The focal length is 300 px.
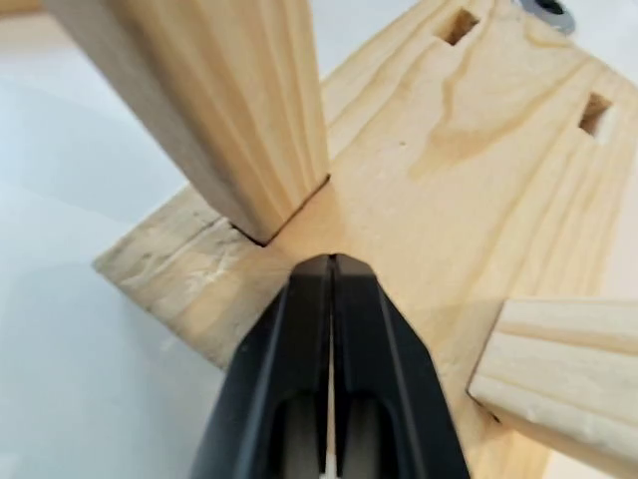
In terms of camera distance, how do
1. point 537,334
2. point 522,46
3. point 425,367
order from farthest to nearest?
point 522,46, point 537,334, point 425,367

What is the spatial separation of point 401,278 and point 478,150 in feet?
0.225

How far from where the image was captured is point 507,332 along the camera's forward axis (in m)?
0.097

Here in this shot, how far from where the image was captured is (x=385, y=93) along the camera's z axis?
0.130 metres

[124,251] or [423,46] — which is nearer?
[124,251]

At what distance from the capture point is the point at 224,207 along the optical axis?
8.5cm

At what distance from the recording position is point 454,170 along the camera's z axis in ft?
0.402

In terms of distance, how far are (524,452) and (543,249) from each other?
71mm

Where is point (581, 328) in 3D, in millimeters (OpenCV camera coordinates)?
(68, 20, 80)

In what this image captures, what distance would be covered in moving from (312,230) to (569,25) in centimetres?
25.3

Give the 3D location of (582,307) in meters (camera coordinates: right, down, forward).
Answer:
(0.071, 0.015, 0.083)

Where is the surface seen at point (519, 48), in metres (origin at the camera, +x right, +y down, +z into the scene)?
(0.099, -0.104, 0.154)

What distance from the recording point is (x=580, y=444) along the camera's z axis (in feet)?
0.222

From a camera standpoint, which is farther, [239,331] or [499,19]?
[499,19]

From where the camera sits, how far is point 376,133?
0.402ft

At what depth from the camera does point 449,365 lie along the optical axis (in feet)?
0.319

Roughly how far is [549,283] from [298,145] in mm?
105

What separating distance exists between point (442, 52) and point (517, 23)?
58 millimetres

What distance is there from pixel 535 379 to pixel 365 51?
141 millimetres

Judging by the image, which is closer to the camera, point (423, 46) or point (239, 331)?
point (239, 331)

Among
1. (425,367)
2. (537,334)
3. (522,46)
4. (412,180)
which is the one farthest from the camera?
(522,46)

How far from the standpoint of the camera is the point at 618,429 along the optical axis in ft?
0.203

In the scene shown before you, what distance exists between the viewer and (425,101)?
13.2 centimetres
